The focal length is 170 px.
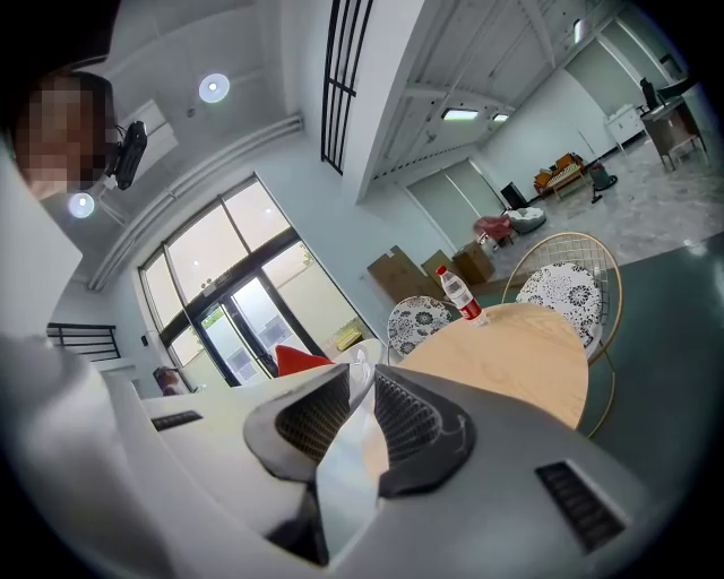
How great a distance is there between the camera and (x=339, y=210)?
9.427 feet

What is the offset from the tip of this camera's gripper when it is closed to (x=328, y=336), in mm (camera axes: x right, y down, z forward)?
(-557, 822, 2676)

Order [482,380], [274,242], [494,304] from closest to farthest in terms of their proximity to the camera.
[482,380] < [494,304] < [274,242]

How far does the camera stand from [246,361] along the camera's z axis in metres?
2.45

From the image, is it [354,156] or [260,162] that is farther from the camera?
[260,162]

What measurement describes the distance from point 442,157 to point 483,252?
9.048 feet

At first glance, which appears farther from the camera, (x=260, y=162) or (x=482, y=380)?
(x=260, y=162)

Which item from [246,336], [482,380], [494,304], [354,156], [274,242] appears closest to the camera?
[482,380]

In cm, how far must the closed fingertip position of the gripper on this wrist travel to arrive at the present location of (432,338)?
60.2

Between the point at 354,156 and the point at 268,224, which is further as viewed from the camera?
the point at 268,224

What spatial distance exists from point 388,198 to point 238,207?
2991mm

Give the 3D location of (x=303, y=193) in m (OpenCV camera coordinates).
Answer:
(-1.062, -1.648, 2.814)

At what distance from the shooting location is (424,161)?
3.38 metres

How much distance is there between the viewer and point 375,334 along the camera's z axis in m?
2.73

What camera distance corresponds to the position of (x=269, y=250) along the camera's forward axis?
2814mm

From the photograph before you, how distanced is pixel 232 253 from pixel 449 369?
11.555ft

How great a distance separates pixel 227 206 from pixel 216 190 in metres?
0.44

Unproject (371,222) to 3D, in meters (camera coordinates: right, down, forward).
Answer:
(0.168, -1.110, 2.940)

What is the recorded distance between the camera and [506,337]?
333mm

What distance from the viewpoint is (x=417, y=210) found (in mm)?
3186

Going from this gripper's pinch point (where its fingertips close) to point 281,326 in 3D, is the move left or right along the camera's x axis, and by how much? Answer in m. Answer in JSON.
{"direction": "left", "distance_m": 1.352}

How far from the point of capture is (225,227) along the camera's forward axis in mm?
2692

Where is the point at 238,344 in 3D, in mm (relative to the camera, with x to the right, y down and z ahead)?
(-2128, 1029, 2476)

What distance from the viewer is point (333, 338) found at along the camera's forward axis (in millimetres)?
2787

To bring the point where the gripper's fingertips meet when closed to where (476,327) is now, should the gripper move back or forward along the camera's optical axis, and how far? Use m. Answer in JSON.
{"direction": "forward", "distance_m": 0.356}

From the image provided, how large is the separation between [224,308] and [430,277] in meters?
3.68

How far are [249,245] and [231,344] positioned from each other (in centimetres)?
177.5
